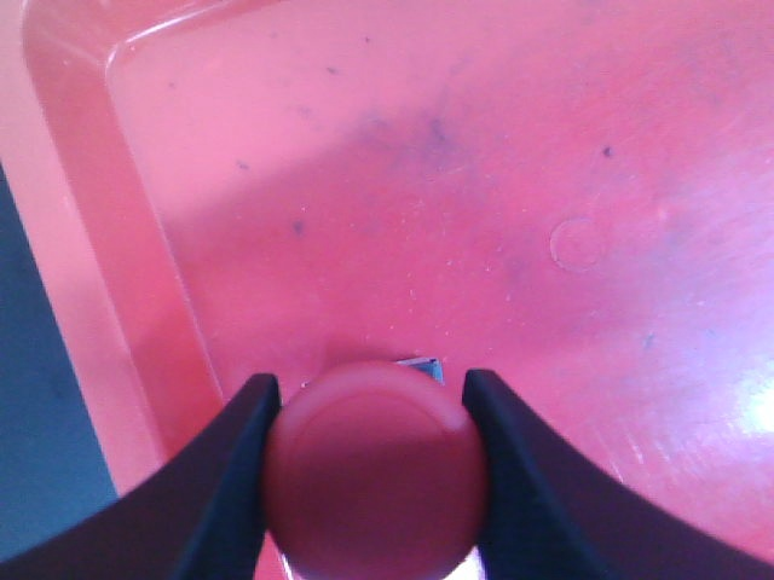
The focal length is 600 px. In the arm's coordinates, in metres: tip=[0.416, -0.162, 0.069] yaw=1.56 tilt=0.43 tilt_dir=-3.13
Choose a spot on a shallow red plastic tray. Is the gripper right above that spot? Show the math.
Shallow red plastic tray: pixel (294, 187)
Where the gripper would land: (377, 413)
Error right in the picture: about -0.027 m
Error up in the picture: about 0.058 m
Picture right, in the arm's axes = (cos(yaw), sin(yaw)) = (cos(1.56), sin(1.56)) = (0.011, 1.000)
Picture up, in the arm's axes = (-sin(yaw), cos(yaw)) = (-1.000, 0.011)
Move = error right * picture right + error up * picture up = -0.027 * (0.011, 1.000) + 0.058 * (-1.000, 0.011) = (-0.058, -0.026) m
Goal = tip + move = (0.416, -0.162) + (-0.058, -0.026) = (0.358, -0.188) m
Length of the move = sqrt((-0.058)^2 + (-0.026)^2) = 0.064 m
Lined up (within 0.02 m)? 0.064 >= 0.02, so no
